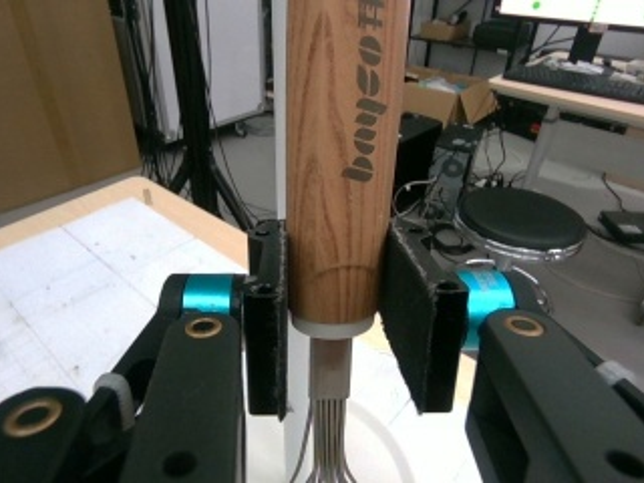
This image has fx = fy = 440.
depth from camera for pixel (x=121, y=327)
Give it in millimetres. Leave out the unit. Answer: 520
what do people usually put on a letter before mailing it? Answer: a postage stamp
Say the depth of pixel (x=351, y=210). Give it in millimetres. Leave out the unit. Answer: 88
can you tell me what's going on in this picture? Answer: a black gripper with bright blue parts is holding a utensil upright over a white table in a cluttered room with a stool, boxes and a desk.
does the camera sit more than 200 millimeters from the whisk at (x=345, y=202)
Yes or no? Answer: No
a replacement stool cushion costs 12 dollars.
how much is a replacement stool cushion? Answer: it costs 12 dollars.
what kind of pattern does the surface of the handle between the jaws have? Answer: it has a brown wood grain pattern with dark lettering on it.
